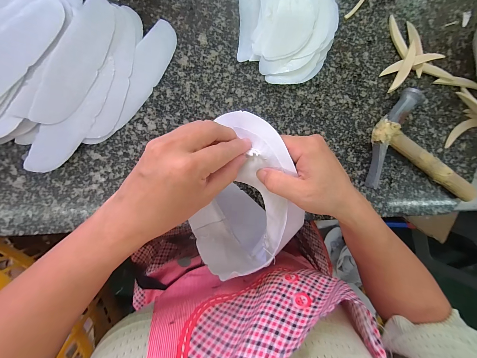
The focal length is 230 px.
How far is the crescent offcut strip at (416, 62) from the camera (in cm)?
31.0
